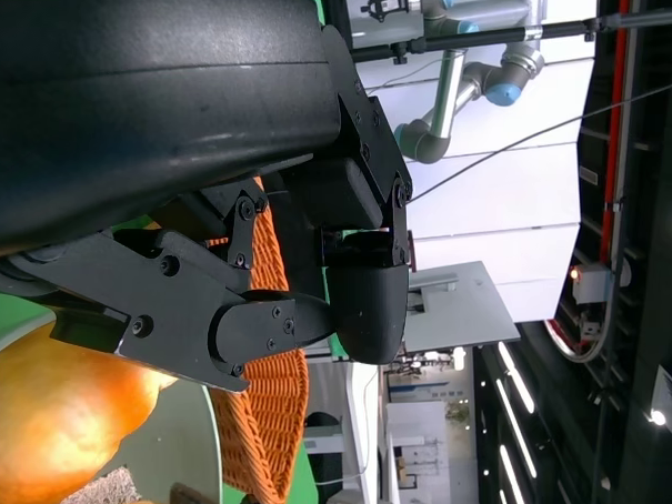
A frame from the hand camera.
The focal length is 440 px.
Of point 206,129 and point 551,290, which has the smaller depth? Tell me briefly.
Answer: point 206,129
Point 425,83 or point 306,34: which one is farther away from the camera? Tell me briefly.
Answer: Point 425,83, by depth.
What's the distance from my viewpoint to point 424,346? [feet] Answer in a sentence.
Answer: Point 424,346 sits about 4.5 feet away.
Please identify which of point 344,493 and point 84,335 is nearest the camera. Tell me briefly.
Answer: Looks like point 84,335.
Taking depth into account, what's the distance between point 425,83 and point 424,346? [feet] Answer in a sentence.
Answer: My estimate is 3.8 feet.
